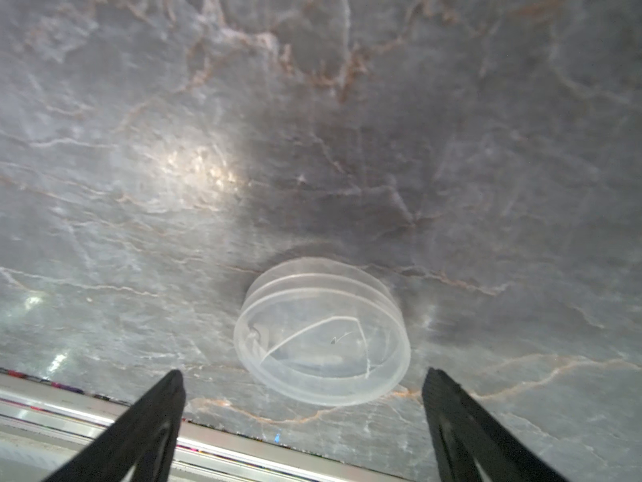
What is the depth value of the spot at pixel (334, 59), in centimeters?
approximately 6.1 centimeters
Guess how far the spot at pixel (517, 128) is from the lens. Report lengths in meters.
approximately 0.068 meters
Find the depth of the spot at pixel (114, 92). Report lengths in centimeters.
approximately 6.7 centimeters
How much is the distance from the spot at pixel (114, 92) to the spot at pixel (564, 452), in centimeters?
approximately 23.8 centimeters
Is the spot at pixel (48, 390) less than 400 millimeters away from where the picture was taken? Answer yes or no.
yes
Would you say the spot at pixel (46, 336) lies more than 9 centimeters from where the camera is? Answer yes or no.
yes
